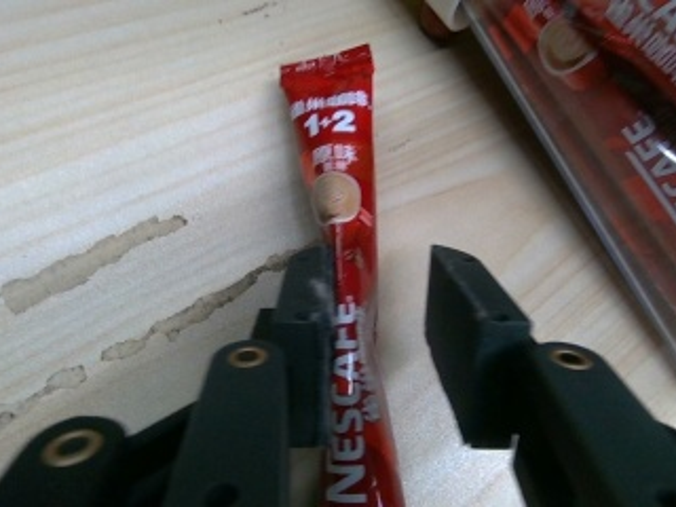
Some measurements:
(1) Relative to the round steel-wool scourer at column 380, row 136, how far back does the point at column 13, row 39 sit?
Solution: I'd need a view that shows the round steel-wool scourer, and this one doesn't.
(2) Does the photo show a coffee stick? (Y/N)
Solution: Y
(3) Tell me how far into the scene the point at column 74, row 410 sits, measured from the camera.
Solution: 100 mm
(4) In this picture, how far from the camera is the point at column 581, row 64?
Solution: 109 mm
